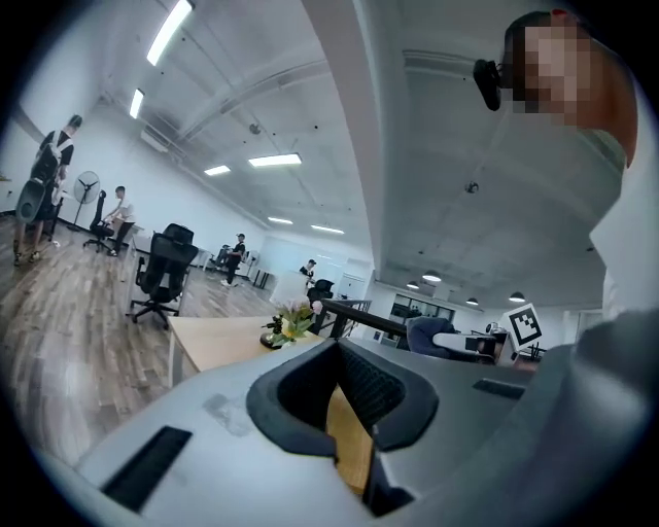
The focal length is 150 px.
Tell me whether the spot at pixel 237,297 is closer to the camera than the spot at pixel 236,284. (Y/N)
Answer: Y
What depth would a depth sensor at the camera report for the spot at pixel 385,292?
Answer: 5.98 m
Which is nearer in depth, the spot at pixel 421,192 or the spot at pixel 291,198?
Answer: the spot at pixel 421,192
